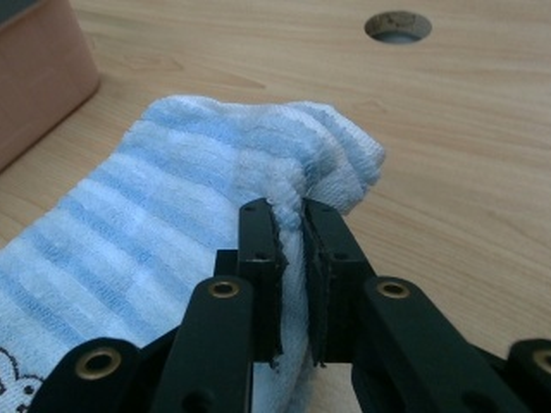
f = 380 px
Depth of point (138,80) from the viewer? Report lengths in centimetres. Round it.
I'd say 28 centimetres.
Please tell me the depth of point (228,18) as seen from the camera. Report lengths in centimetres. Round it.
Roughly 33 centimetres from the viewpoint.
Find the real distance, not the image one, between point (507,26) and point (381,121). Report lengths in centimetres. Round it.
Looks like 14 centimetres.
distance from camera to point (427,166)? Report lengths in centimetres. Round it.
Its depth is about 21 centimetres.
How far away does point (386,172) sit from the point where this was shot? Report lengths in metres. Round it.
Roughly 0.21 metres.
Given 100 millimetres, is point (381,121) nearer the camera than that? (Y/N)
N.
